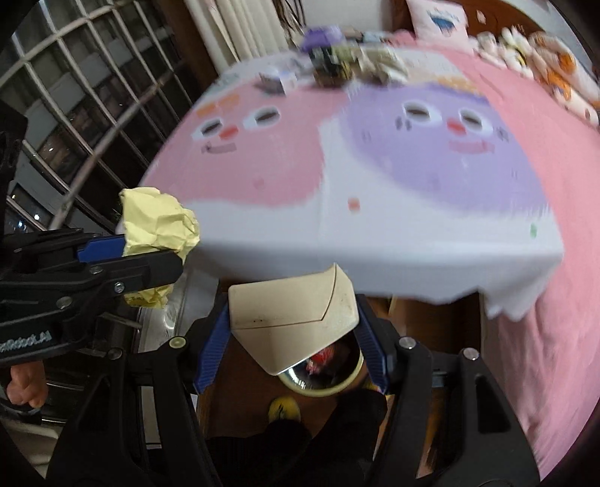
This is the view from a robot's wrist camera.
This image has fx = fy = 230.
**Question:** Estimate the camera's range to the spot at pixel 324,42.
**Answer:** about 424 mm

**Question:** What's the length of the vector from the spot at pixel 431,85 to the spot at pixel 262,422?
**Answer:** about 1050 mm

**Question:** Say which is nearer to the lens: the spot at pixel 306,257 or the spot at pixel 277,153.
**Answer:** the spot at pixel 306,257

**Question:** Tell me: the spot at pixel 262,422 or the spot at pixel 395,372, which is nearer the camera?
**Answer:** the spot at pixel 395,372

